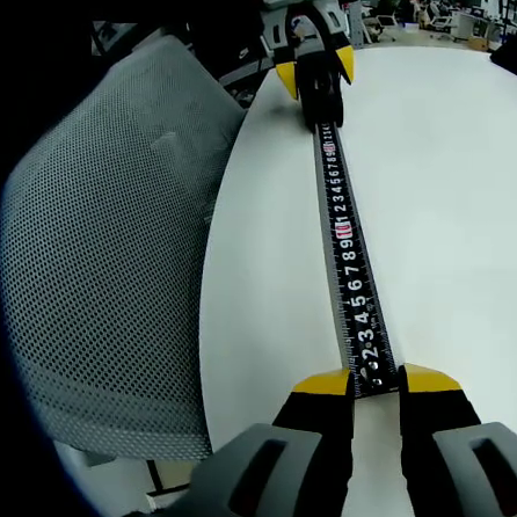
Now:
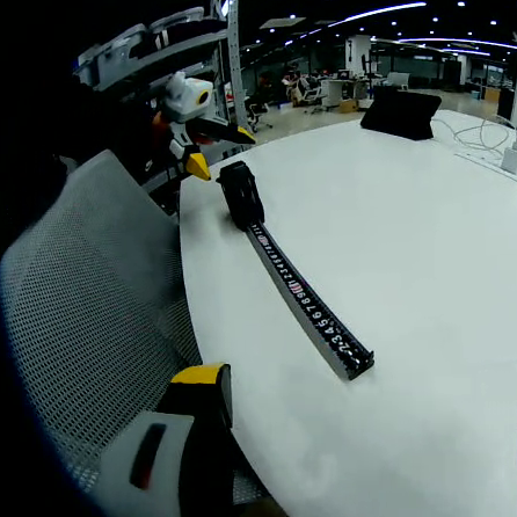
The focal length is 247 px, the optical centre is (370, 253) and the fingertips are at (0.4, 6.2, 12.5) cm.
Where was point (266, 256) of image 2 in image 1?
[322, 171]
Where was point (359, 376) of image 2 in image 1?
[372, 394]
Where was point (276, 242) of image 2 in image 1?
[344, 156]
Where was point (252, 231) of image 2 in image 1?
[320, 133]
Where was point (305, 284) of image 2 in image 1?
[358, 228]
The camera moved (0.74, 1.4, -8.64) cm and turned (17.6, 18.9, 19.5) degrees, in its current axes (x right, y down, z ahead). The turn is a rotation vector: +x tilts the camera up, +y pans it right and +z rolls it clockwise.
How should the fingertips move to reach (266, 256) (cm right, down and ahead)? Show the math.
Same point in image 1: (322, 171)
Lens distortion: too large to triangulate
Estimated depth ≈ 26.8 cm
Right of the camera ≈ -12.1 cm
Down from the camera ≈ 0.3 cm
From the fingertips = (right, down, depth) − fingertips = (-12.1, 0.3, 26.8) − (0.4, 6.2, 12.5) = (-12.5, -5.9, 14.3) cm
Is that point where the fingertips would close? no
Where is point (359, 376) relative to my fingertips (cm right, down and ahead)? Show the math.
Same point in image 1: (372, 394)
Lens distortion: noticeable, but triangulation still works here
Without the rotation = (372, 394) rotated by (-17.6, -18.9, -19.5) degrees = (356, 528)
Shift in y = 528 − 376 = 152 px
Pixels from centre = 528 − 253 = 275 px
Depth = (focal length × move down − pixels from centre × move ahead) / shift = (247 × 1.4 − 275 × (-8.64)) / 152 = (345.8 − (-2376)) / 152 = 2721.8 / 152 = 17.9 cm
Right of the camera ≈ -0.8 cm
Down from the camera ≈ 9.7 cm
From the fingertips = (right, down, depth) − fingertips = (-0.8, 9.7, 17.9) − (0.4, 6.2, 12.5) = (-1.2, 3.5, 5.4) cm
Is that point where the fingertips would close? no
